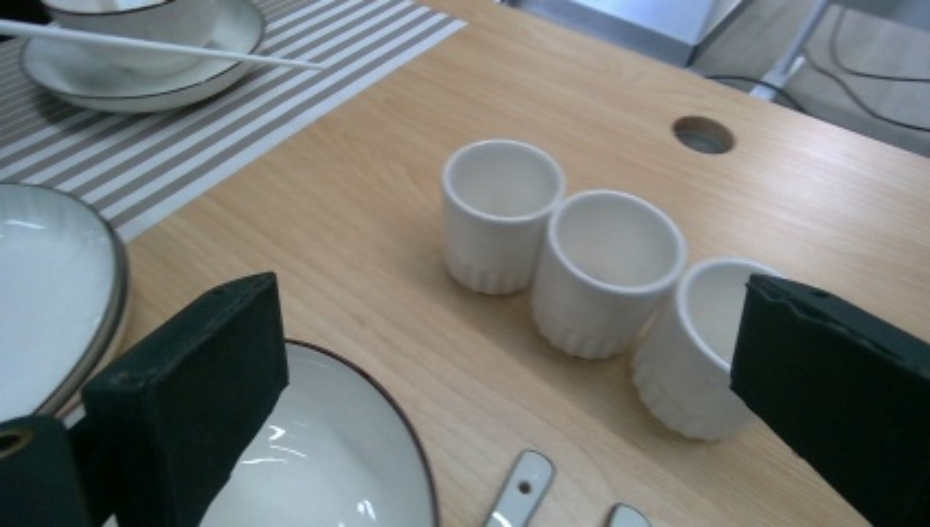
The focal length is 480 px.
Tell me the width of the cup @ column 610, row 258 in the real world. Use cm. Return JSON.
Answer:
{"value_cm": 5.7}
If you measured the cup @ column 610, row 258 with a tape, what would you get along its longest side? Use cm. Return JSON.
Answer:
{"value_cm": 8.4}
